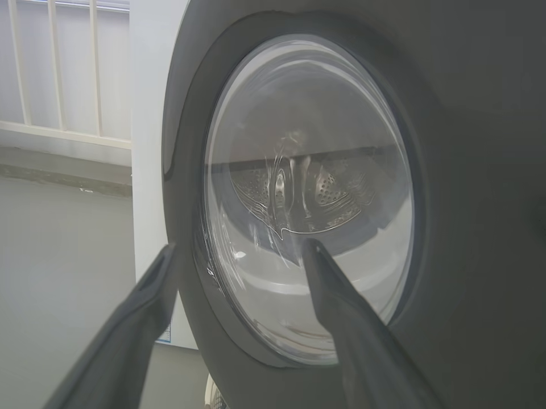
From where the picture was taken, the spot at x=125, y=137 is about 116 centimetres away.
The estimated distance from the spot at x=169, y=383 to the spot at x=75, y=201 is 88 centimetres.
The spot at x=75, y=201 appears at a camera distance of 107 centimetres.
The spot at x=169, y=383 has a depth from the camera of 54 centimetres.
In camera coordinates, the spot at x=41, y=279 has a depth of 70 centimetres.
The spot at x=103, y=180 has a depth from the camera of 115 centimetres.
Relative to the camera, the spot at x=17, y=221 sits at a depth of 89 centimetres.
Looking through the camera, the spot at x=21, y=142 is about 120 centimetres away.
